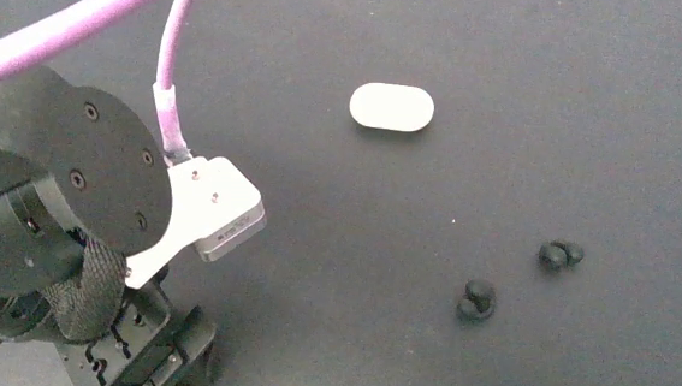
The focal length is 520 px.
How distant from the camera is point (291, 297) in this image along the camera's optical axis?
36.2 centimetres

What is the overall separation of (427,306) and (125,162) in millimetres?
240

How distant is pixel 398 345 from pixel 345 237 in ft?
0.292

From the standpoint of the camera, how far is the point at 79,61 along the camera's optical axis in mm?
525

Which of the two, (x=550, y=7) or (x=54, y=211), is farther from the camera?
(x=550, y=7)

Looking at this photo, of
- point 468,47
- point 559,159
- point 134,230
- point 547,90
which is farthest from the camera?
point 468,47

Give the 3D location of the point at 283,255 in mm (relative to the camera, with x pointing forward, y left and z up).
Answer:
(382, 43, -46)

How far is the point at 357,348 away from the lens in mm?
339

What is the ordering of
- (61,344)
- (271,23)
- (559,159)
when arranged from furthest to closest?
(271,23)
(559,159)
(61,344)

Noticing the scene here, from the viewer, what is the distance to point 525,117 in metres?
0.442

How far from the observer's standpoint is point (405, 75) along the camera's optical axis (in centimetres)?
47.9

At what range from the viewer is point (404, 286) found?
0.363 meters

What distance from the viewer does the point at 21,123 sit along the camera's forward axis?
0.449 ft

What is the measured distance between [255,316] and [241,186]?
12.7cm

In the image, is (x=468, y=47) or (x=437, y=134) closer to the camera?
(x=437, y=134)

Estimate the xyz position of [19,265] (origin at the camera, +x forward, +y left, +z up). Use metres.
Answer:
(0.159, 0.104, -0.023)

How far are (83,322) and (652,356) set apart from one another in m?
0.324

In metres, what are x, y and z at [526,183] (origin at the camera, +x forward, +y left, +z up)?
(0.405, -0.138, 0.007)

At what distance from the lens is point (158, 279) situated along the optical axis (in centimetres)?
25.1

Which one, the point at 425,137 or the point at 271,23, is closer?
the point at 425,137

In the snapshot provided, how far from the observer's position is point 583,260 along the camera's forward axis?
1.205ft

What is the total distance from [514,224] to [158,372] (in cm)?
26.3

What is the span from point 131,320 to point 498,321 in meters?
0.230
